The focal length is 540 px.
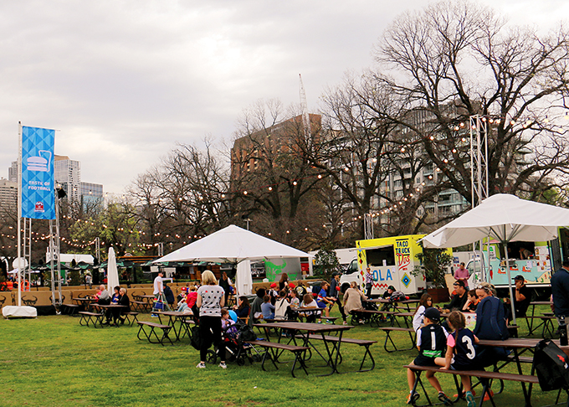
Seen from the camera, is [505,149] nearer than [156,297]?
No

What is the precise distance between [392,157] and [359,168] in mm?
2294

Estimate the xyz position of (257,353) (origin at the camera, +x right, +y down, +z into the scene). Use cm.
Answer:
(-48, 268, 959)

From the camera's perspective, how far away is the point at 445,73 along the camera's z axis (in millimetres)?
27109

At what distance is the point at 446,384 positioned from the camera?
7.27 m

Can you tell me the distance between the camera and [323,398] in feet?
21.6

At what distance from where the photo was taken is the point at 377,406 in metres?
6.10

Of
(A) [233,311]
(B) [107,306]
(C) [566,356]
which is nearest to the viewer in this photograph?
(C) [566,356]

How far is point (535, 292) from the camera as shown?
677 inches

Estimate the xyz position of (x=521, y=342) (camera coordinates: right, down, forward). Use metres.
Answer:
(2.84, 1.66, 6.44)

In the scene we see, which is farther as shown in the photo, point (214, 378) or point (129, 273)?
point (129, 273)

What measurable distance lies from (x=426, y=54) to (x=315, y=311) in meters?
19.0

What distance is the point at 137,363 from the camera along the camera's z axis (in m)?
9.71

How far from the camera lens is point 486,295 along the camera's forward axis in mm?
7000

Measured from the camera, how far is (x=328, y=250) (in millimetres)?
29625

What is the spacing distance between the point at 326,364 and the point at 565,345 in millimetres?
3969

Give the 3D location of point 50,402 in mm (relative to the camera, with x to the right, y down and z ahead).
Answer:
(-2938, 2497, 6754)

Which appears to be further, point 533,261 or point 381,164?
point 381,164

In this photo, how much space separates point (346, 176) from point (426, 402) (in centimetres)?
3953

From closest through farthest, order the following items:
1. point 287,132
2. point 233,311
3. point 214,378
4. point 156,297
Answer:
point 214,378, point 233,311, point 156,297, point 287,132

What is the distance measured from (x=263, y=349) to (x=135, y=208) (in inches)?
1633

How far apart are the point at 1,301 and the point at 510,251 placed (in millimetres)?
19990

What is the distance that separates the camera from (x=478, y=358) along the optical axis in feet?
19.7
